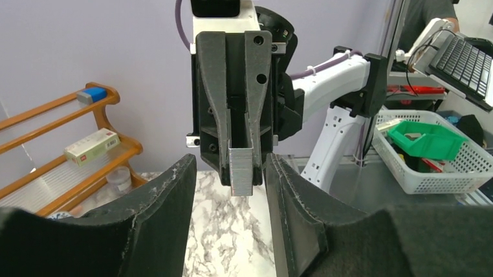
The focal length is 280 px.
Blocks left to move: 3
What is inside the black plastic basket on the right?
The basket is white, not black.
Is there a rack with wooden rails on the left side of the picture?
Yes, a rack with wooden rails is on the left.
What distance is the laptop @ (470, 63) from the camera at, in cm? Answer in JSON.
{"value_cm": 66.7}
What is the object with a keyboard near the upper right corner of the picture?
It is an open laptop.
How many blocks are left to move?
There are 3 blocks left to move.
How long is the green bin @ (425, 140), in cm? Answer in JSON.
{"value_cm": 21.5}
